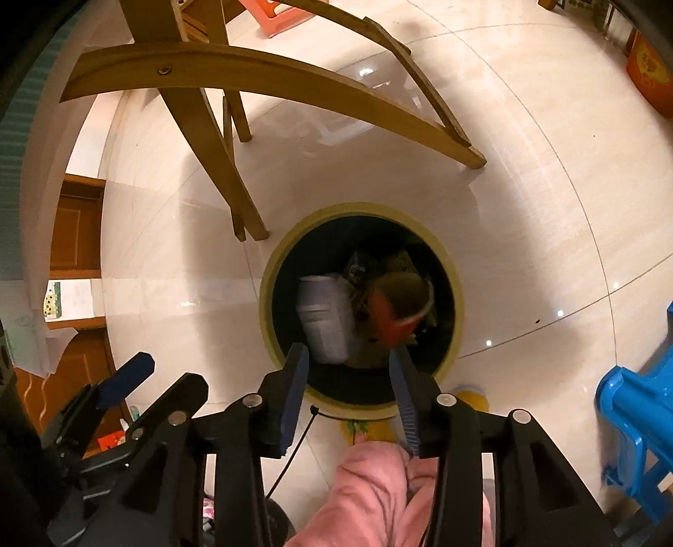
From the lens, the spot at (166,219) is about 842 millimetres away.
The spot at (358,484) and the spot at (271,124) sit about 928 millimetres from each other.
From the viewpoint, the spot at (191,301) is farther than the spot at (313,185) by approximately 185 millimetres.
